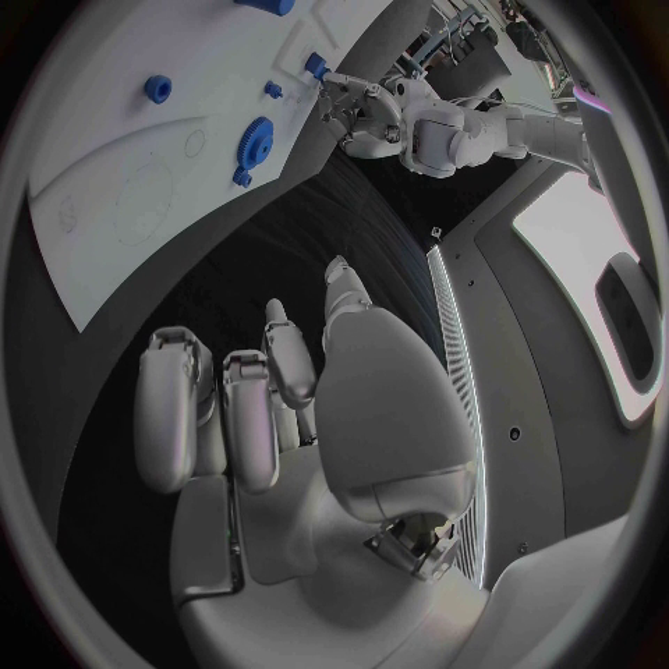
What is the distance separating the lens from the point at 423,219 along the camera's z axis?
2.588m

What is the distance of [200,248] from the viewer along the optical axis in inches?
9.53

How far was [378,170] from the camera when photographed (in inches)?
89.89

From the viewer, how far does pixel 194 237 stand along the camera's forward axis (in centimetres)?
21.1

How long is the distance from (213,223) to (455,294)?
249.6 cm

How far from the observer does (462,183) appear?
208.8cm

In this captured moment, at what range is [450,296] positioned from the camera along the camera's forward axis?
6.716ft

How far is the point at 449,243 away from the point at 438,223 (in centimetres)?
32.5

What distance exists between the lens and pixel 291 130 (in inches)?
9.65

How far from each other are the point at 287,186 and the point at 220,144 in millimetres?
363

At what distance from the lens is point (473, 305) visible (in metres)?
1.709

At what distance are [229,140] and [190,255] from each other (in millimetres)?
148

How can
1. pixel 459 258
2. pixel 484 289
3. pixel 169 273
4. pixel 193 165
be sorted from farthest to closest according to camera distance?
pixel 459 258, pixel 484 289, pixel 169 273, pixel 193 165

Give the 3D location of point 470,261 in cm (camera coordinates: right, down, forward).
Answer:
(184.7, -76.4, 197.9)

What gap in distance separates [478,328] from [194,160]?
2174mm

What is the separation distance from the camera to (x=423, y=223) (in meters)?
2.621

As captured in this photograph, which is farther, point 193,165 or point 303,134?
point 303,134

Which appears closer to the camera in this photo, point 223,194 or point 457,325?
point 223,194

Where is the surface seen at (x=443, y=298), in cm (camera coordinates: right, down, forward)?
(146.9, -36.2, 212.6)

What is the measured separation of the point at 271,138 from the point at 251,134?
0.033 metres

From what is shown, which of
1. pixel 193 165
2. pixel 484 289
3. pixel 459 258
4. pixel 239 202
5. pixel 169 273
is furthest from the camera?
pixel 459 258

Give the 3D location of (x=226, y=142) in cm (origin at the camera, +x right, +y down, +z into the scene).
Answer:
(-11.0, -16.5, 14.4)
